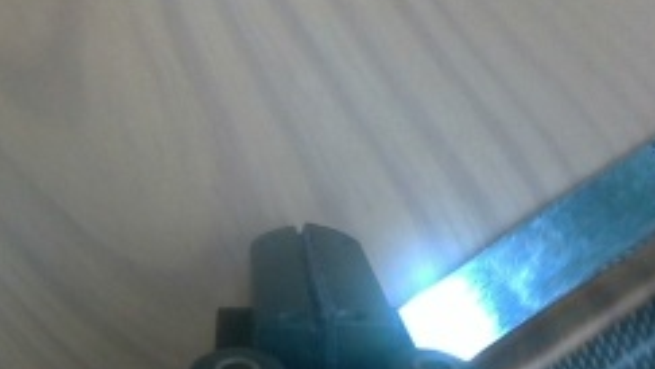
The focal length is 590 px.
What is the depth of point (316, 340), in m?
0.07
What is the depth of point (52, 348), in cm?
11.4
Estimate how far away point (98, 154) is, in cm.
11.8
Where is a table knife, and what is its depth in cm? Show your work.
Pixel: (607, 216)
Edges: (591, 178), (634, 243)
Size in the image = sqrt((634 - 591)**2 + (243 - 178)**2) = 78 px
Real size ~ 1.4 cm
Depth = focal length * real size / size in the image = 590 * 1.4 / 78 = 10.6 cm
